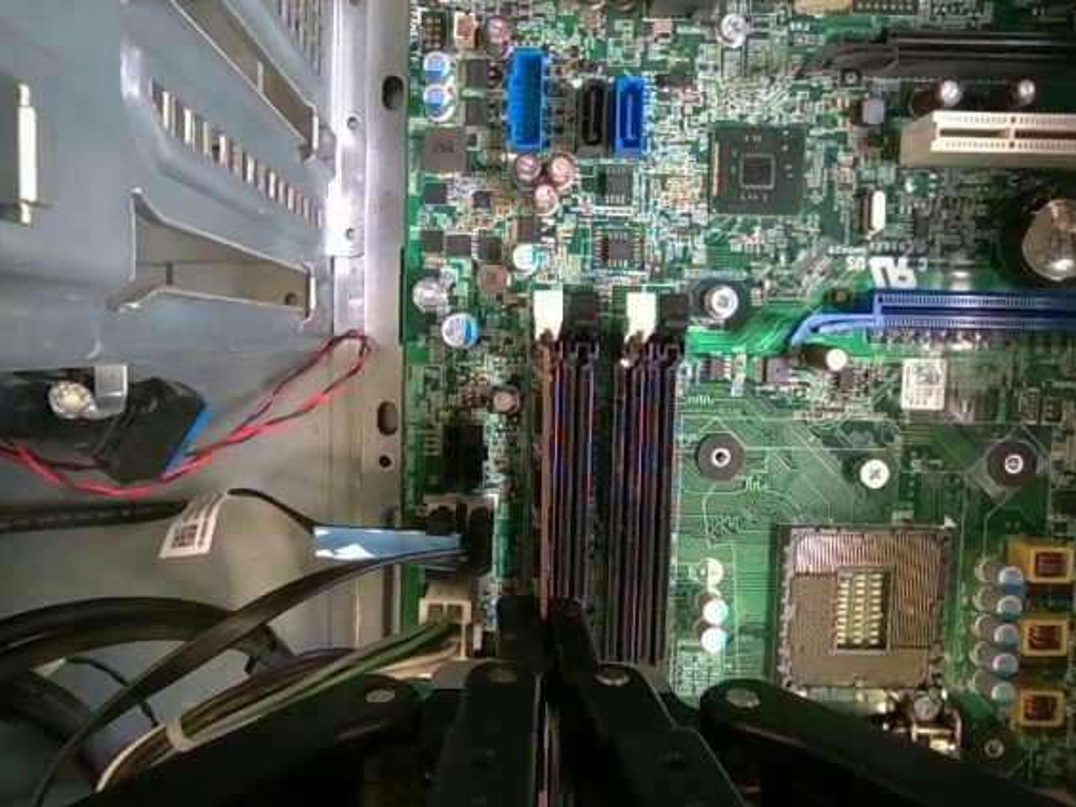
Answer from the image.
Side to side, the width of the open processor socket is about 42 millimeters.
